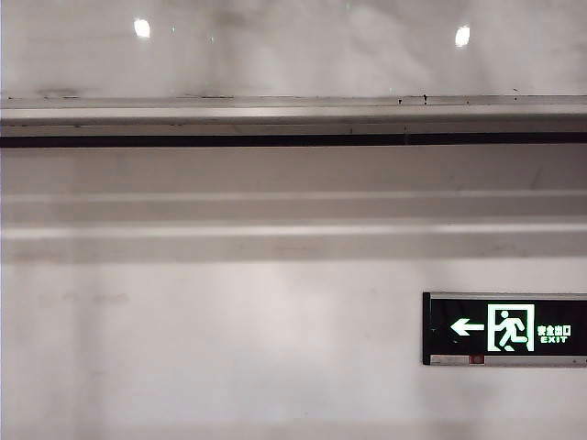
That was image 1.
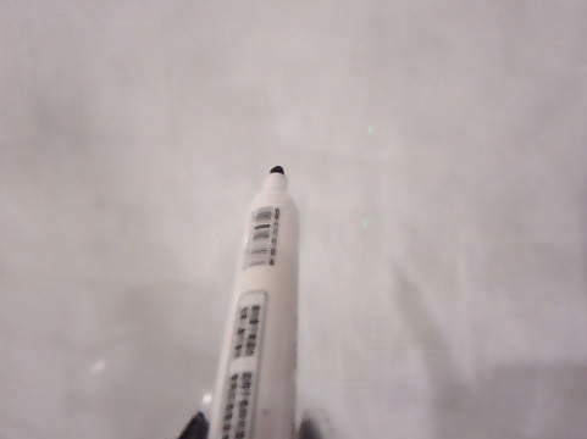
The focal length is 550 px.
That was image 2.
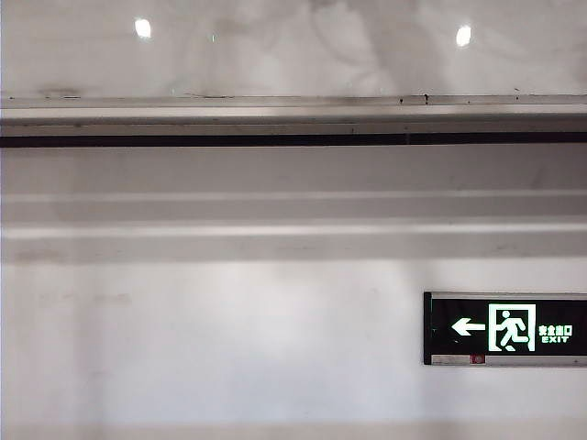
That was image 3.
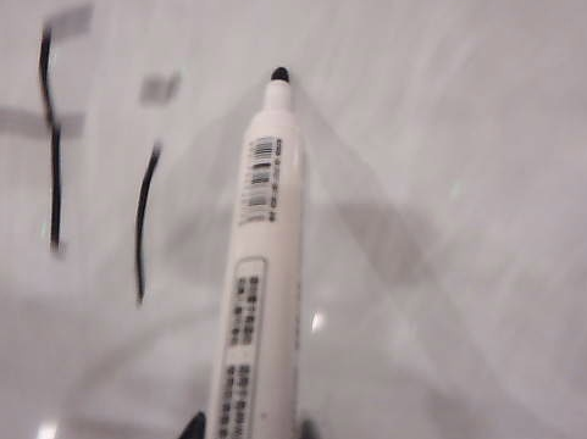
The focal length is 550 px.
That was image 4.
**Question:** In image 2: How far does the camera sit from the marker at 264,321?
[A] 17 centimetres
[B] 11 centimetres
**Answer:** [B]

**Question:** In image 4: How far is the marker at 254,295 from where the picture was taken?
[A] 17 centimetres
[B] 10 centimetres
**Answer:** [B]

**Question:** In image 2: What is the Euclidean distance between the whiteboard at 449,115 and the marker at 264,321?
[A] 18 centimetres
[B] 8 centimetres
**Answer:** [A]

